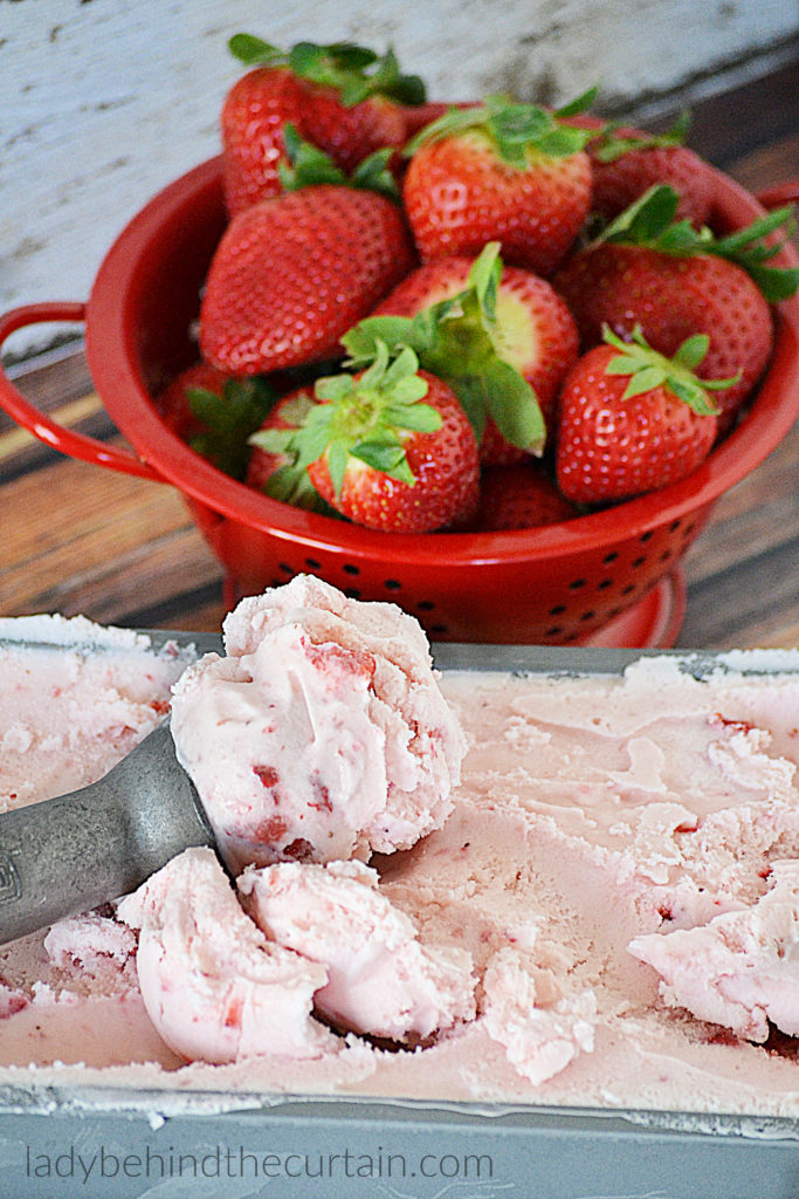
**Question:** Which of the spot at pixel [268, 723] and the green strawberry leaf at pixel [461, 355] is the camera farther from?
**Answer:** green strawberry leaf at pixel [461, 355]

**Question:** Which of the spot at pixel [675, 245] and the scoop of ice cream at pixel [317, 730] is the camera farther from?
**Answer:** spot at pixel [675, 245]

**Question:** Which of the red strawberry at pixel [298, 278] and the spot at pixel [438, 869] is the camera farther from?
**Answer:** red strawberry at pixel [298, 278]

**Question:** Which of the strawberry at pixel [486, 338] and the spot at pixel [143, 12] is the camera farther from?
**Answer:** spot at pixel [143, 12]

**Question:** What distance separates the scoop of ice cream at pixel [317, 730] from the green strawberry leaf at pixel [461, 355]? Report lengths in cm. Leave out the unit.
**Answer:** 10.3

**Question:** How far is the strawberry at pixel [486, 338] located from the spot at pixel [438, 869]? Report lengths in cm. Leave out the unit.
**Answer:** 11.7

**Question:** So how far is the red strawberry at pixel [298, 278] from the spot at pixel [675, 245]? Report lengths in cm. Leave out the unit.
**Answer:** 8.5

